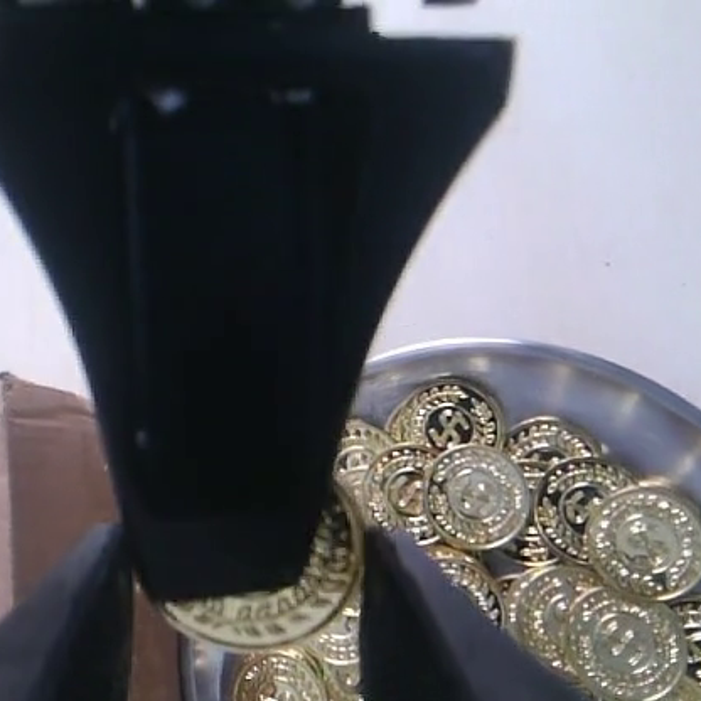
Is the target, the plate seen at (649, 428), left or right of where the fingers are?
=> right
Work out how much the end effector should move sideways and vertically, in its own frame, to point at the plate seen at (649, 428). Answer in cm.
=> right: 12.4; down: 3.8
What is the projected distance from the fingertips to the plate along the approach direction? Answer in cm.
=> 13.8
